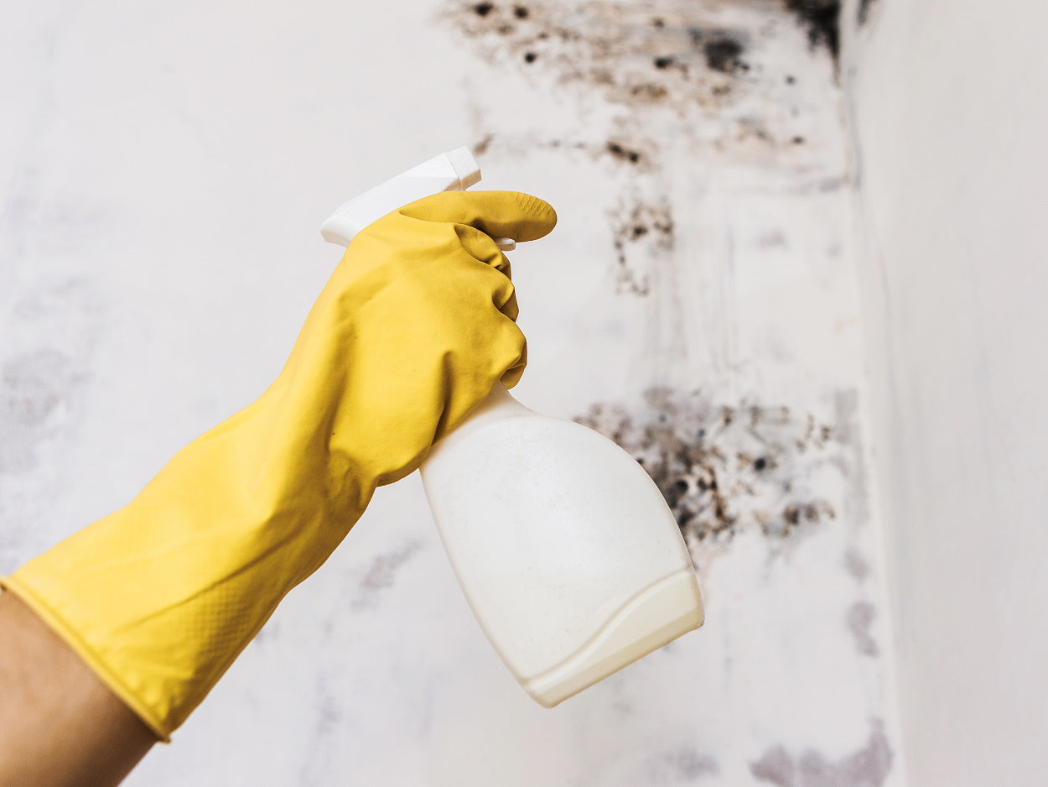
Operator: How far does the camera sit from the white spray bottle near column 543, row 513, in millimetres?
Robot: 465 mm
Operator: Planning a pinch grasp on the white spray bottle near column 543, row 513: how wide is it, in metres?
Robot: 0.099 m
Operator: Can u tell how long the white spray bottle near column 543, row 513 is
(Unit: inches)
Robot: 9.8 in
